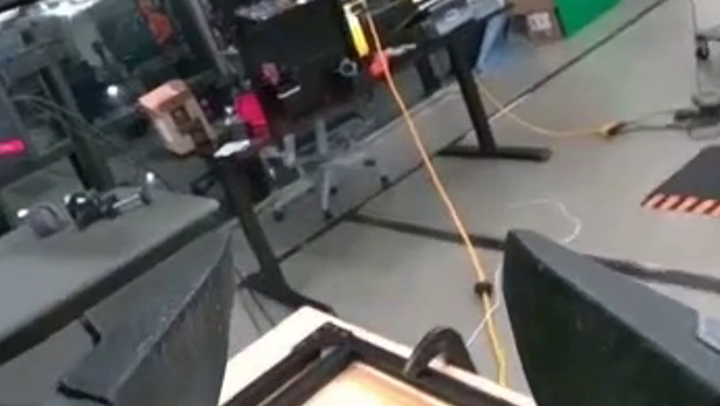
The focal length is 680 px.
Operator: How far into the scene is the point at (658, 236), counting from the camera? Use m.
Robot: approximately 2.618 m
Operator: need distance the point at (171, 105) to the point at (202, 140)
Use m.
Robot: approximately 0.232 m
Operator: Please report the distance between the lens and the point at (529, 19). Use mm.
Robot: approximately 5706 mm
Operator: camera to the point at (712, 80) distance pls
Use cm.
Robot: approximately 380.4 cm
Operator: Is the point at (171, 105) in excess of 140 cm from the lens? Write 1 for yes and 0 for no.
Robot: 1
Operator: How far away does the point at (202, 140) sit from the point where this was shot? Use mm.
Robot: approximately 2949 mm
